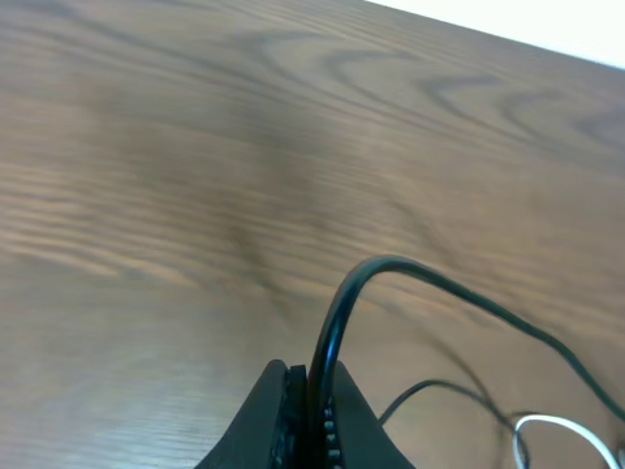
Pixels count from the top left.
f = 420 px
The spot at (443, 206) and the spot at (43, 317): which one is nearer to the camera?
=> spot at (43, 317)
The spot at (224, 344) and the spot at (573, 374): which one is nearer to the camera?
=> spot at (224, 344)
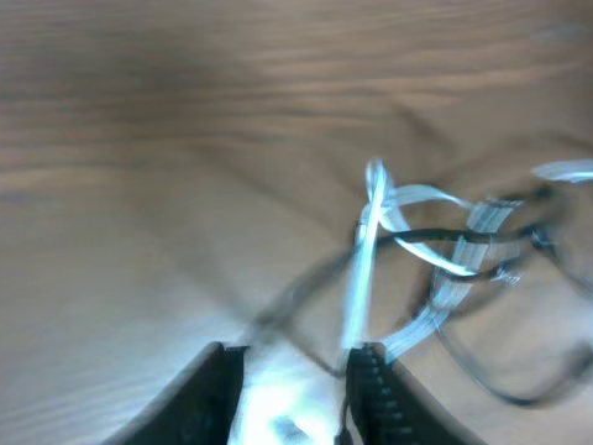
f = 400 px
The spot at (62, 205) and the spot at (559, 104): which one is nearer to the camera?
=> spot at (62, 205)
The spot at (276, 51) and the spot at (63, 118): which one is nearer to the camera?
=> spot at (63, 118)
